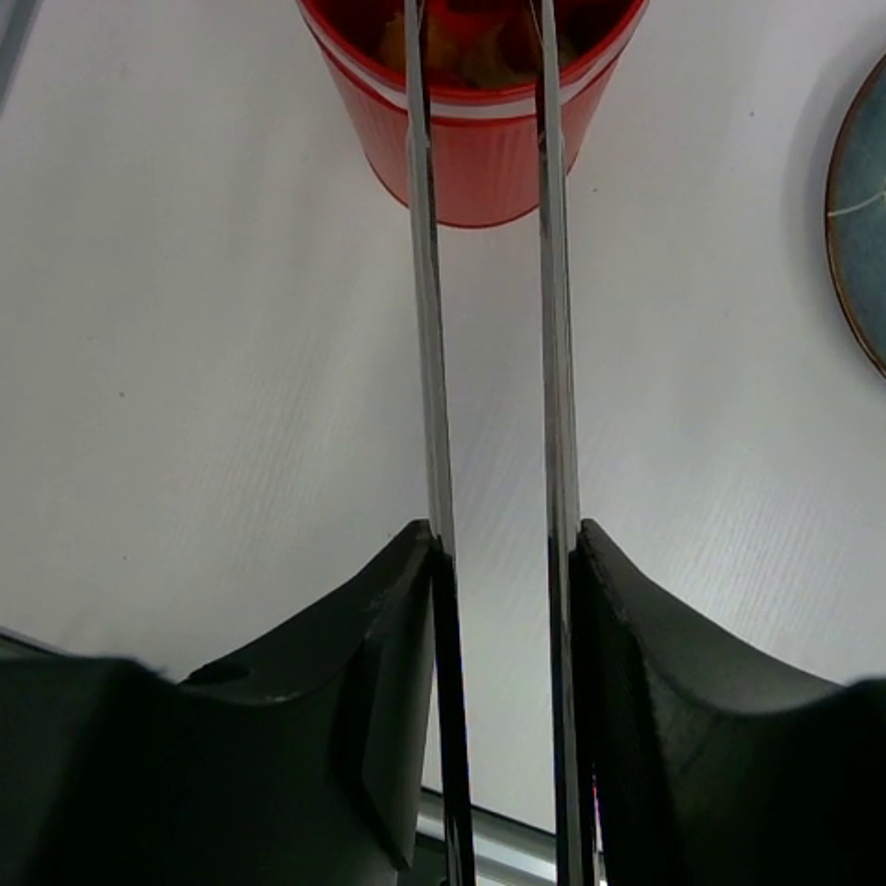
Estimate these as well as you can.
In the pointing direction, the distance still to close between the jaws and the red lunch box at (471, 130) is 12.6 centimeters.
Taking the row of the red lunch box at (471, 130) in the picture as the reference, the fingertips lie below it.
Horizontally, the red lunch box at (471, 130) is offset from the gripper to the left.
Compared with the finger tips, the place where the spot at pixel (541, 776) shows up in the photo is lower.
